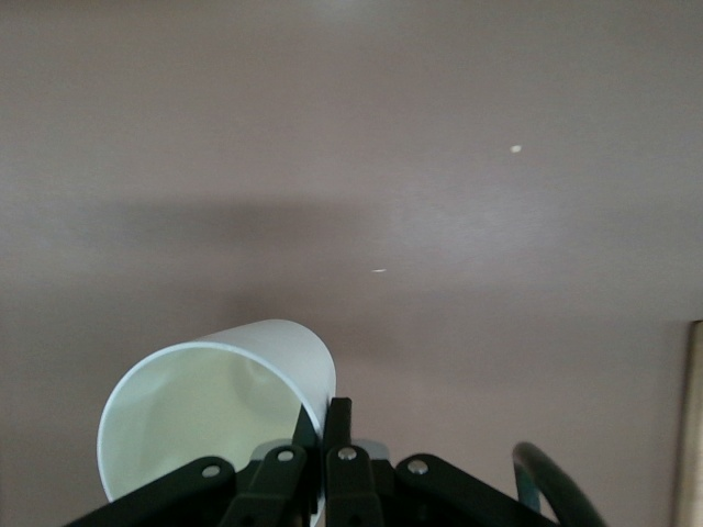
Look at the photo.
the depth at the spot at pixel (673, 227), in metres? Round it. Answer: 0.30 metres
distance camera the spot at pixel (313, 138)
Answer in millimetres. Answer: 294 millimetres
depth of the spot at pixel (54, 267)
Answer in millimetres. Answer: 303 millimetres
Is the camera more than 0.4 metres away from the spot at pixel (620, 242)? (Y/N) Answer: N
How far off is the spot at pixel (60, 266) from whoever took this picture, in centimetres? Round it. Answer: 30 centimetres
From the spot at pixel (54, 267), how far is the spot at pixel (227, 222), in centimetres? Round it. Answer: 13 centimetres
